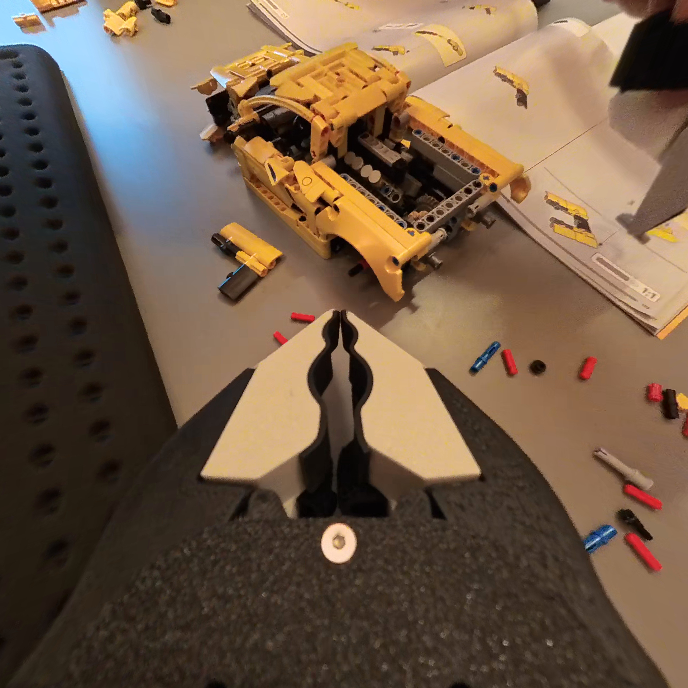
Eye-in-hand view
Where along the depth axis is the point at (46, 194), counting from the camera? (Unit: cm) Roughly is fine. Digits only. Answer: 20
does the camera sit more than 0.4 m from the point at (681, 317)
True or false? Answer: False
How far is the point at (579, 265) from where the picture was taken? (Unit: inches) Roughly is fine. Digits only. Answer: 8
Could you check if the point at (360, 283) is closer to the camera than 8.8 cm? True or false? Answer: False
